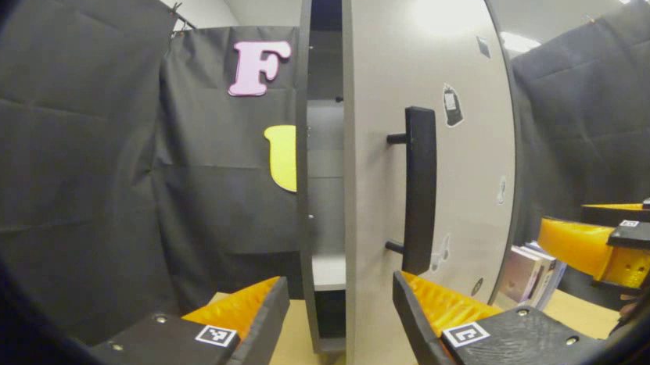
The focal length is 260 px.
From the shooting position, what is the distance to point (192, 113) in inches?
21.20

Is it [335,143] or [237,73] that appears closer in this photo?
[335,143]

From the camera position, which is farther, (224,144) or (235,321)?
(224,144)

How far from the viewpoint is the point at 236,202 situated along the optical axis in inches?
22.04

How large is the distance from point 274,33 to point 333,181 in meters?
0.583

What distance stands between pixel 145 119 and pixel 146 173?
146 mm

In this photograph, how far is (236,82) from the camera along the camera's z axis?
1.910ft

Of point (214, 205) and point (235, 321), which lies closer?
point (235, 321)

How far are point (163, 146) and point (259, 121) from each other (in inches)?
10.07

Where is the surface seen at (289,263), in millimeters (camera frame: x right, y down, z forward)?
(-90, 228, 587)

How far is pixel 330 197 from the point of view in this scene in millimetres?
378

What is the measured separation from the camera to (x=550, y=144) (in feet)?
2.203

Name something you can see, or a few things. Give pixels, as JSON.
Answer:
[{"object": "cabinet door", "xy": [425, 120]}]

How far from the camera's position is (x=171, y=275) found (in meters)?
0.529

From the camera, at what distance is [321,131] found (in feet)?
1.203

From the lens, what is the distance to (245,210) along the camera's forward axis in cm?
56.4

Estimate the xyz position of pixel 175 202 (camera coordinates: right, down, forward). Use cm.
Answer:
(-35.6, 6.8, 52.2)

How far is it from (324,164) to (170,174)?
1.301 feet
